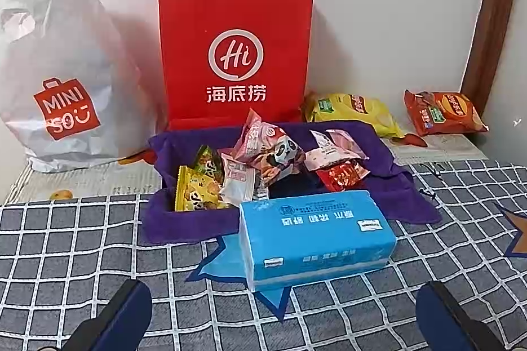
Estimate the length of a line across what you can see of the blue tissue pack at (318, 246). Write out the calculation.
Real size ≈ 9.4 cm
Edges: (312, 195), (322, 279)
Size in pixels = sqrt((322 - 312)^2 + (279 - 195)^2) = 85 px
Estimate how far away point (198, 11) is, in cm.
44.3
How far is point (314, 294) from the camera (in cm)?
35.4
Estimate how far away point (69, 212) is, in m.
0.402
